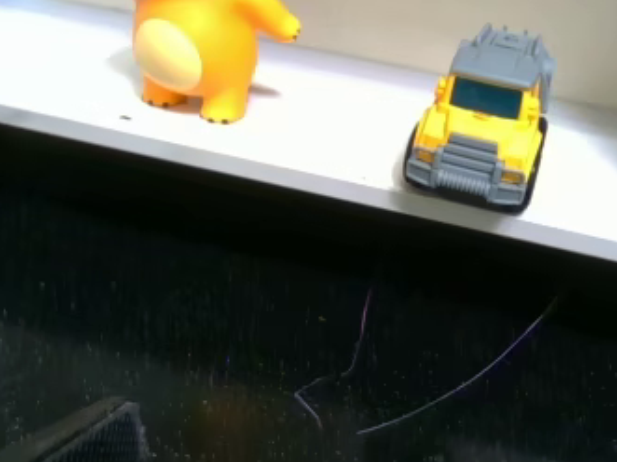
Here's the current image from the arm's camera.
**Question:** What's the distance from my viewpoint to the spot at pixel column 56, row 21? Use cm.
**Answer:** around 48.4 cm

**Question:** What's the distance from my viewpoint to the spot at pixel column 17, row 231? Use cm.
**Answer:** around 42.3 cm

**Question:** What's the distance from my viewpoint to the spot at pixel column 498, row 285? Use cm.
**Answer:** around 39.9 cm

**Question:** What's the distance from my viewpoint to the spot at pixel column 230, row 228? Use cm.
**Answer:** around 44.0 cm

